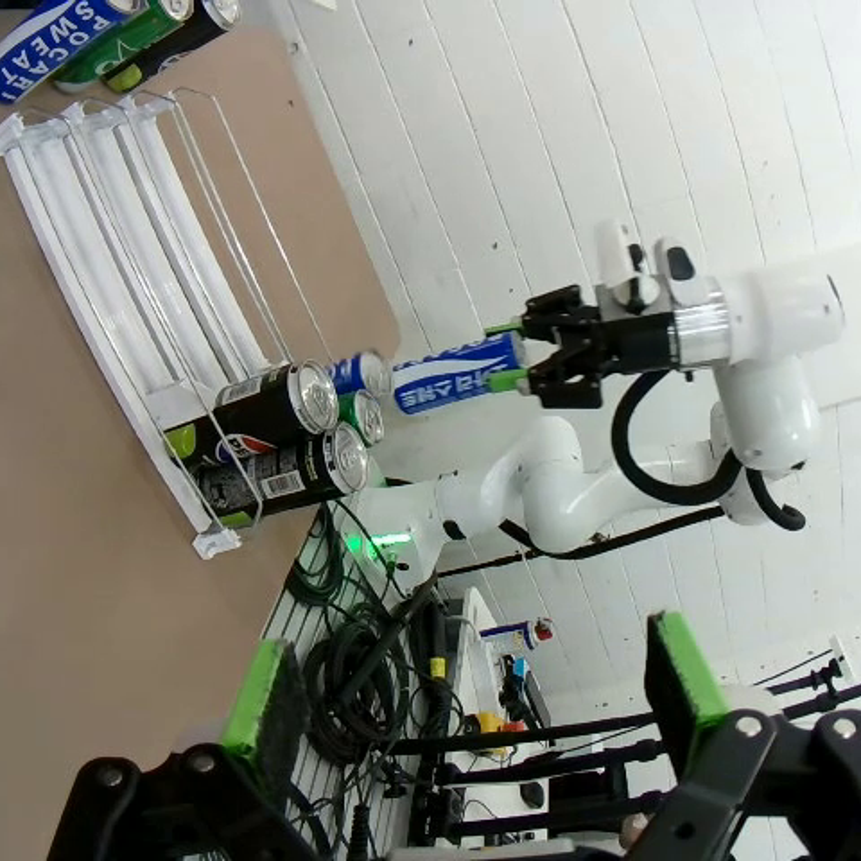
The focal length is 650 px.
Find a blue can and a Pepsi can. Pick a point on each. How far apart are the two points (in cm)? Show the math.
Blue can: at (452, 375), depth ≈ 61.2 cm
Pepsi can: at (365, 372), depth ≈ 59.7 cm
Offset across the image ≈ 8.2 cm
Depth offset = 61.2 - 59.7 = 1.5 cm
Distance = √(offset across the image² + depth offset²) = √(8.2² + 1.5²) = 8.3 cm
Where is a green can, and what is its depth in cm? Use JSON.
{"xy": [361, 411], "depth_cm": 54.3}
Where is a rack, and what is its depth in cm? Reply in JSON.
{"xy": [113, 180], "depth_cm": 46.1}
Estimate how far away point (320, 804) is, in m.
0.73
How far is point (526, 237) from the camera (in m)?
1.93
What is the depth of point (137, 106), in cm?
49.7
